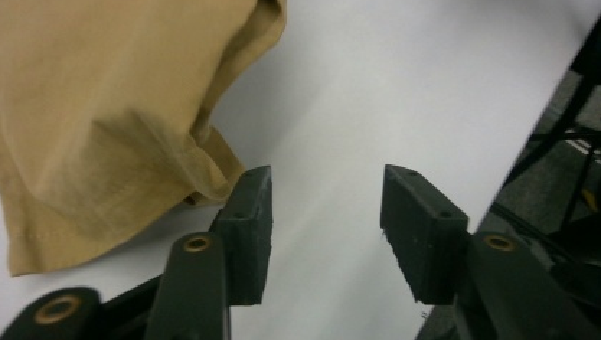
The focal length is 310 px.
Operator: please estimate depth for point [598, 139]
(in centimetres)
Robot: 98.5 cm
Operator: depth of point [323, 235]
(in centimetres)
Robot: 17.0 cm
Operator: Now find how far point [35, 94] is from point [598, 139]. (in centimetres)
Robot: 136.7 cm
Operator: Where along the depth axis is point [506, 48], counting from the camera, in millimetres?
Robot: 237 mm
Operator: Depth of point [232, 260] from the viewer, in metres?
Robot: 0.075 m
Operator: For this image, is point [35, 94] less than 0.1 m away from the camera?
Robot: No
